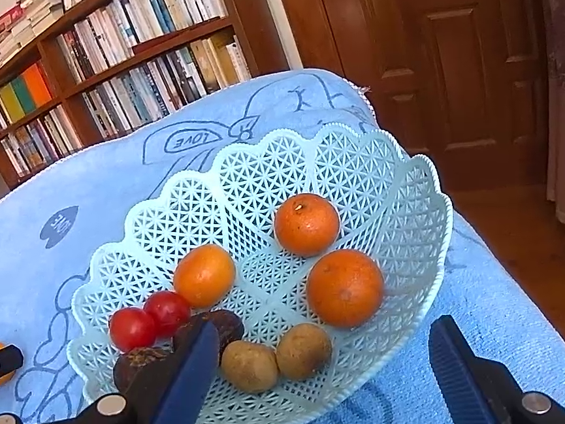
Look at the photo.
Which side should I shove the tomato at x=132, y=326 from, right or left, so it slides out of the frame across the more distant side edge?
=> left
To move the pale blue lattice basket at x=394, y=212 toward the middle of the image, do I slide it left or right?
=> left
